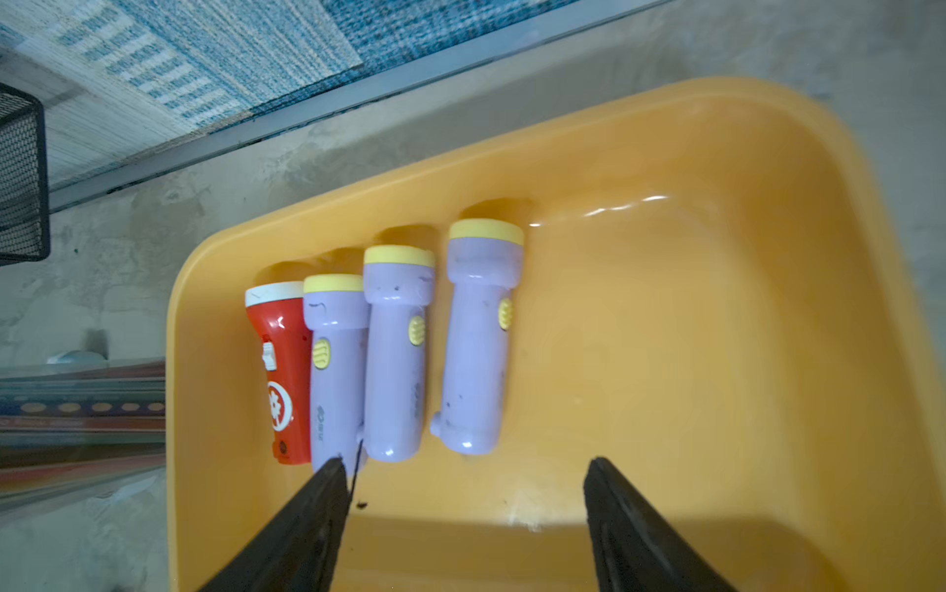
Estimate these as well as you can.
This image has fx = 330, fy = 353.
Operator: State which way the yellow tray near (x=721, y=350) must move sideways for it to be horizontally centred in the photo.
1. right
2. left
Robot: 2
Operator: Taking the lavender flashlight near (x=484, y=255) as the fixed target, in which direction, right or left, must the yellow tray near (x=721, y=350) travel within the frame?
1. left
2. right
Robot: 1
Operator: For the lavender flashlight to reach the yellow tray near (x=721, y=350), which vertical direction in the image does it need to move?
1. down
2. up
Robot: 1
